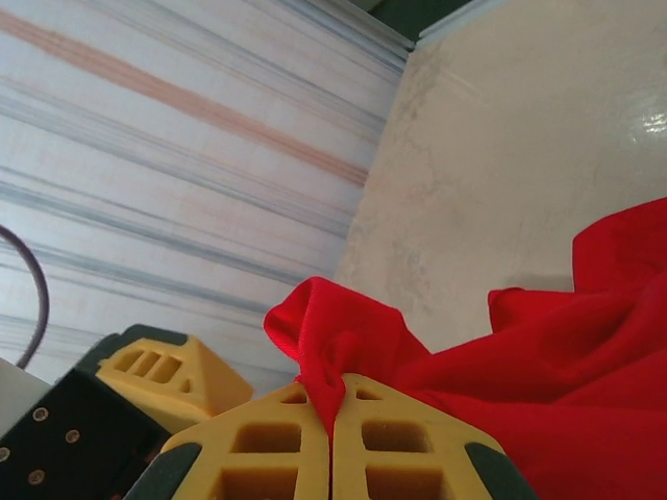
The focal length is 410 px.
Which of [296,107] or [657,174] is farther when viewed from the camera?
[296,107]

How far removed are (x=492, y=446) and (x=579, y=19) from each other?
1.583 feet

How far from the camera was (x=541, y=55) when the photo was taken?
0.44 meters

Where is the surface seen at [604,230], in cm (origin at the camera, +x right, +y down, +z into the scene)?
(20.4, -1.2, 30.4)

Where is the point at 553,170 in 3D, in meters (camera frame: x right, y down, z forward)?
(0.206, -0.071, 0.377)

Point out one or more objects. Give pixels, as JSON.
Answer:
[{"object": "bright red cotton t-shirt", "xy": [542, 396]}]

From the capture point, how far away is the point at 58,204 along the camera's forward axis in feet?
2.02

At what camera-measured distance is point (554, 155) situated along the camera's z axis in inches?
15.00

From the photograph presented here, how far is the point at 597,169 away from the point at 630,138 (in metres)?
0.03

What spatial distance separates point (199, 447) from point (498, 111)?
49.6 centimetres

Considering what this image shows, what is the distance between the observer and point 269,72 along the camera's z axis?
0.70 meters

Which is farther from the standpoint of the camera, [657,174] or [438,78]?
[438,78]

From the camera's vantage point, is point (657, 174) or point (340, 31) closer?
point (657, 174)

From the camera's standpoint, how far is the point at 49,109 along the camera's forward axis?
1.955 feet

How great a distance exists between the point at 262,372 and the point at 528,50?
2.160 ft

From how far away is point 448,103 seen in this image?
56.8 centimetres

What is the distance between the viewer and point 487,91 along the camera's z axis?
501 millimetres

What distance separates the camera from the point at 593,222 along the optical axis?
1.075ft
